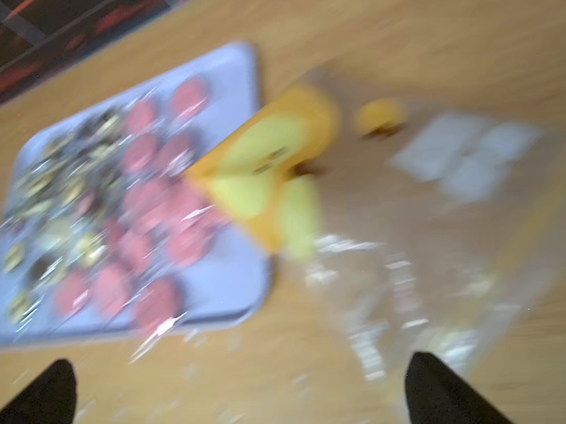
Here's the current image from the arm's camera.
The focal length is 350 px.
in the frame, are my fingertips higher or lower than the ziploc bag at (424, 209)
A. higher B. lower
B

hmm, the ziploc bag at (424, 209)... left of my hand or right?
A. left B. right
B

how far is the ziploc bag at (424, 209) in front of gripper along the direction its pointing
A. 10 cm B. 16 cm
A

